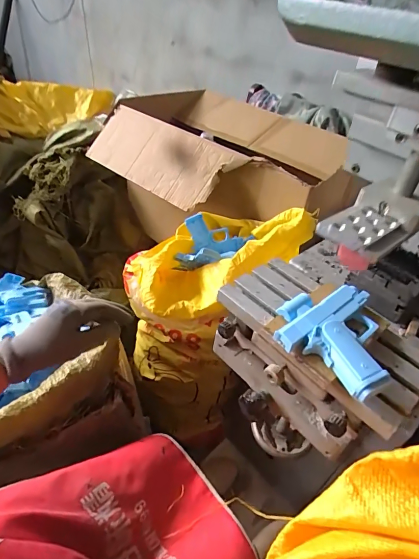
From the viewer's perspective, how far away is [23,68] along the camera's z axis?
7.143 feet

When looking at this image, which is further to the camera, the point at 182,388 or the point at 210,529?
the point at 182,388

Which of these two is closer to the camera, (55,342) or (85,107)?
(55,342)

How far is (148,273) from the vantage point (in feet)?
2.30

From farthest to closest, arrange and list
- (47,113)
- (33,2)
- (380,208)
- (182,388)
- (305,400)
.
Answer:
(33,2) > (47,113) > (182,388) > (305,400) > (380,208)

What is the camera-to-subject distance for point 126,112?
103.7 cm

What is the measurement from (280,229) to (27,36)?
2.21 meters

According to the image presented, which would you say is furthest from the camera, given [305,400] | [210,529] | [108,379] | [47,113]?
[47,113]

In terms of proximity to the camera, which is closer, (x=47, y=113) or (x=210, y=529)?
(x=210, y=529)

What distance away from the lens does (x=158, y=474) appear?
0.57 m

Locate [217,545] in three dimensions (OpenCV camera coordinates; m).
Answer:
(0.013, 0.399, 0.525)

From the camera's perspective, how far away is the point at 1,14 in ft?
6.84

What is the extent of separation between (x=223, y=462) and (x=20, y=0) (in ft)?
8.16

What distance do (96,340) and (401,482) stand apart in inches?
13.85

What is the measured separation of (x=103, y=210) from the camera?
133.5 centimetres

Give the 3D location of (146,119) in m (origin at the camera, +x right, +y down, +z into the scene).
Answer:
(-0.182, -0.458, 1.003)

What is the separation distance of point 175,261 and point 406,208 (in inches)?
20.37

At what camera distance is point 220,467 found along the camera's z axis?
103.2 cm

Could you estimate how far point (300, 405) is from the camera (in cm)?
40.3

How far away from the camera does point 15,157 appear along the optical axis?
125.6 centimetres

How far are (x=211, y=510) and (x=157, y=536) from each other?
89 mm

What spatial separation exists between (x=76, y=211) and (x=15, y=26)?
1.70 meters

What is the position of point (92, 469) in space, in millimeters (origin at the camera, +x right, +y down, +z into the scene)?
(-181, 292, 539)
